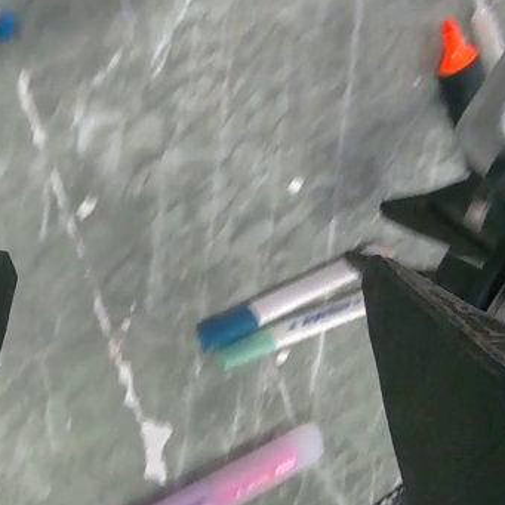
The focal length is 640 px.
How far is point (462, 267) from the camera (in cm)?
20.2
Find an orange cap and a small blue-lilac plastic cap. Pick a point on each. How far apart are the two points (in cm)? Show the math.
Orange cap: pixel (456, 49), depth ≈ 35.7 cm
Small blue-lilac plastic cap: pixel (234, 323), depth ≈ 32.4 cm
Difference across the image ≈ 19.3 cm
Depth difference = 35.7 − 32.4 = 3.3 cm
Distance = √(difference across the image² + depth difference²) = √(19.3² + 3.3²) = 19.6 cm
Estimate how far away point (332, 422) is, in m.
0.377
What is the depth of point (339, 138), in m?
0.344
